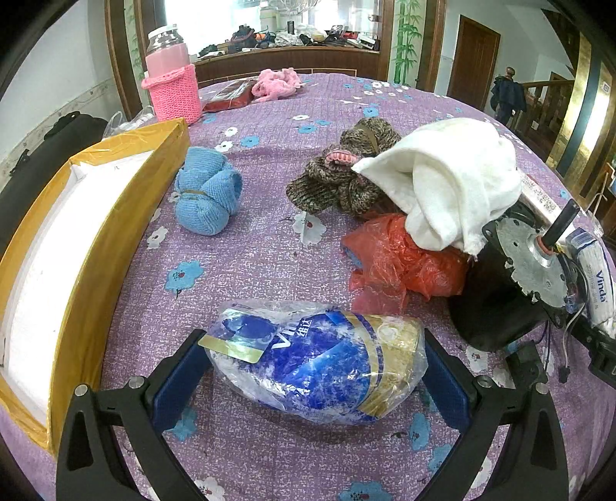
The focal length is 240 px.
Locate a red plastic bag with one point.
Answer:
(400, 266)

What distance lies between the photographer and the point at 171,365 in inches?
3.00

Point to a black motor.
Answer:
[512, 285]

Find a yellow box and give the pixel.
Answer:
[96, 239]

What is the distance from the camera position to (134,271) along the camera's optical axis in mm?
145

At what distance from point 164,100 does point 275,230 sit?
30.2 cm

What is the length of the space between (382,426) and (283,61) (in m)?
1.196

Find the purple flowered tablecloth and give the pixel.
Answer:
(270, 251)

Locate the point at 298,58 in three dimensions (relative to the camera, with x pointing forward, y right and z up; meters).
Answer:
(0.759, -0.057, 0.904)

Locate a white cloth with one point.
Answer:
[451, 181]

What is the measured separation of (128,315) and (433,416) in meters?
0.192

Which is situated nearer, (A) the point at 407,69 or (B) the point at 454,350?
(B) the point at 454,350

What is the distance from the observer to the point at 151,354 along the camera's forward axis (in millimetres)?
111

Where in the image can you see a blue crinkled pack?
(320, 366)

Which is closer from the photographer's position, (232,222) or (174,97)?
(232,222)

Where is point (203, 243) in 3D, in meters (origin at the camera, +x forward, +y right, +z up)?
(0.158, -0.077, 0.016)

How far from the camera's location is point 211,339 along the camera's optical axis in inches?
3.53

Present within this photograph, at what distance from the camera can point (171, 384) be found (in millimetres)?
69

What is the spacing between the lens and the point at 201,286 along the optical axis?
138 millimetres

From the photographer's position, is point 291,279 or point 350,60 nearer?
point 291,279

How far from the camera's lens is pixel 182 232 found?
16.4cm

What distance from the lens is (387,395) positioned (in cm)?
7.2

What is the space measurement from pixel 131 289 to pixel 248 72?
3.712 ft
